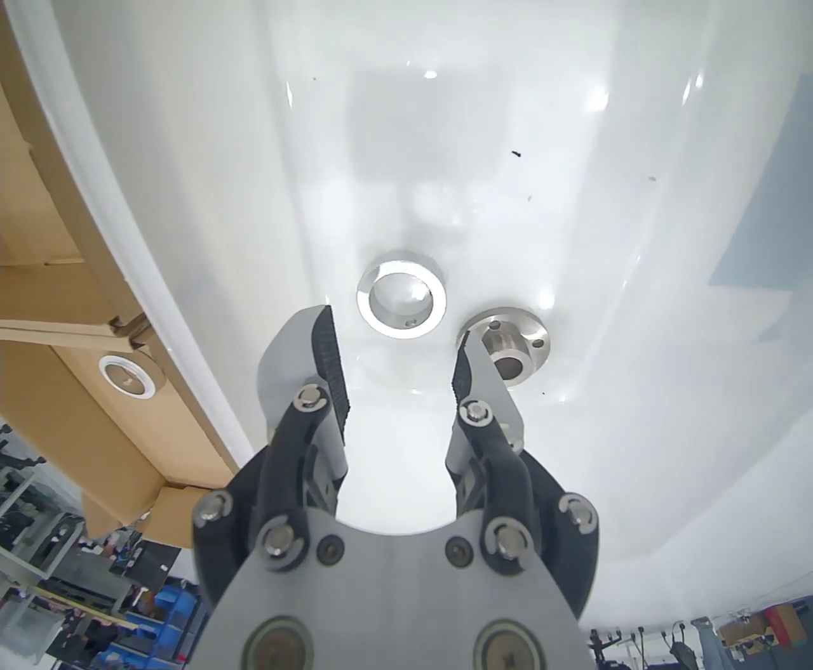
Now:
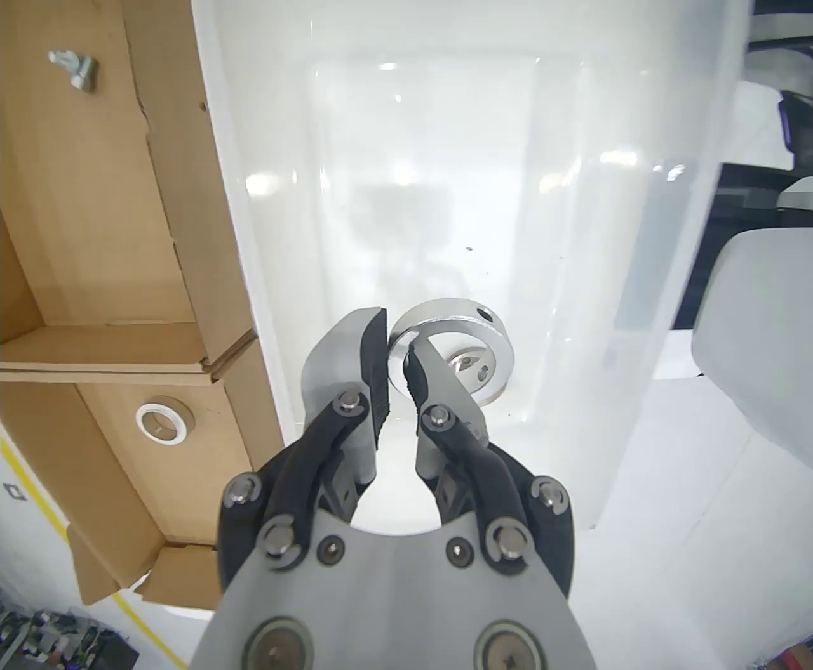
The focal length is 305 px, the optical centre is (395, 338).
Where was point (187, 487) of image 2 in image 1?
[173, 437]
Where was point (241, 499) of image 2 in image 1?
on the gripper
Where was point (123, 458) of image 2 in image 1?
[105, 406]
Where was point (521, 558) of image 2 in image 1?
on the gripper
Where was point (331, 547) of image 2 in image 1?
on the gripper
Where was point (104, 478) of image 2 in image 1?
[88, 425]
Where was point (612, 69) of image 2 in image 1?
out of view
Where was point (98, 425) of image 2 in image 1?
[72, 372]
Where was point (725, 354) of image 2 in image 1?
out of view
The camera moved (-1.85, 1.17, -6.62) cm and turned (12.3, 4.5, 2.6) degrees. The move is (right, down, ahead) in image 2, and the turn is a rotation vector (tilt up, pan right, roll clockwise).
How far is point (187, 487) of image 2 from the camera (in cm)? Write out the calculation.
Same point in image 1: (173, 437)
Lens distortion: too large to triangulate
Estimated depth ≈ 33.3 cm
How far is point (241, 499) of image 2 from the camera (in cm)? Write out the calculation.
Same point in image 1: it moves with the camera, so can't triangulate
Estimated depth ≈ 6.8 cm
